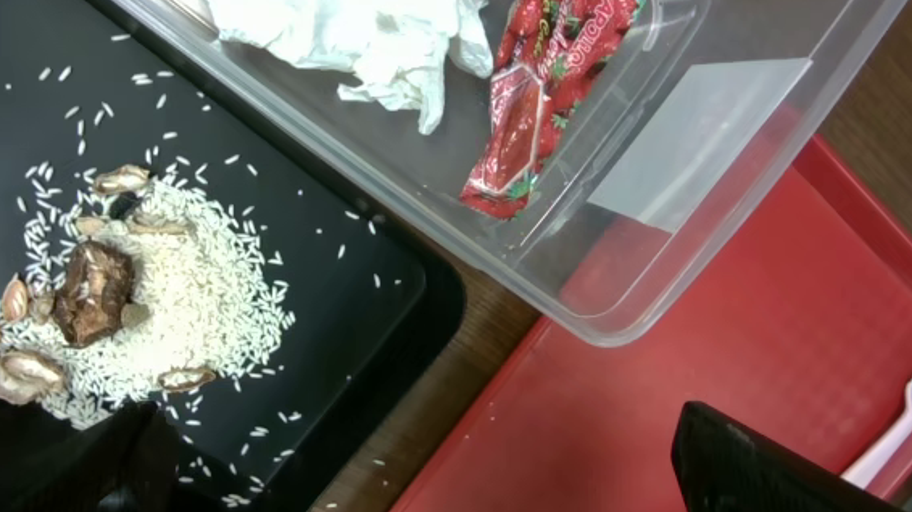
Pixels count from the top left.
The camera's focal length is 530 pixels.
Question: What translation, sideways and vertical only, points the jaws at the black tray at x=2, y=23?
Answer: Left 0.174 m, up 0.059 m.

Question: For alignment with the red wrapper at x=579, y=4, how should the TCP move sideways and vertically in the tool frame?
Answer: Right 0.073 m, up 0.066 m.

Question: Along the gripper's forward direction, how far do the fingertips have left to the red wrapper at x=579, y=4?
Answer: 0.189 m.

Question: From the fingertips, how far forward (along the gripper axis) is the black tray at x=2, y=23?
Answer: 0.164 m.

